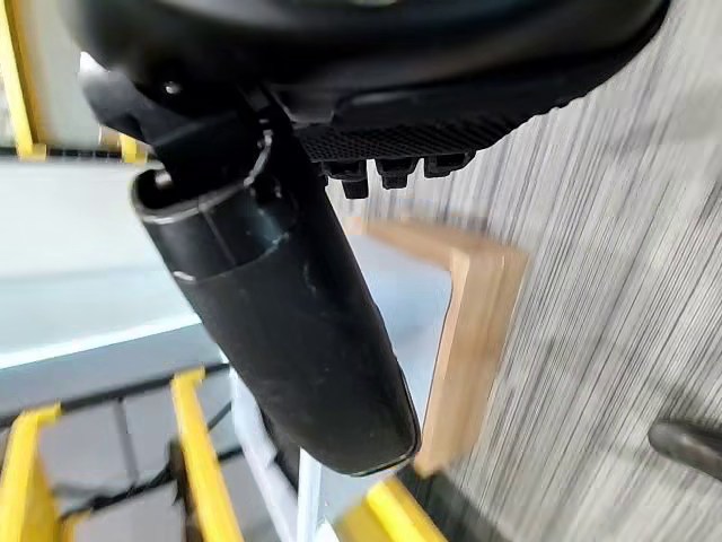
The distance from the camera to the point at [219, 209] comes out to 5.5 centimeters.
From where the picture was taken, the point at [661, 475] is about 55.3 centimeters away.
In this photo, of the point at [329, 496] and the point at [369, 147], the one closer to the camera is the point at [369, 147].
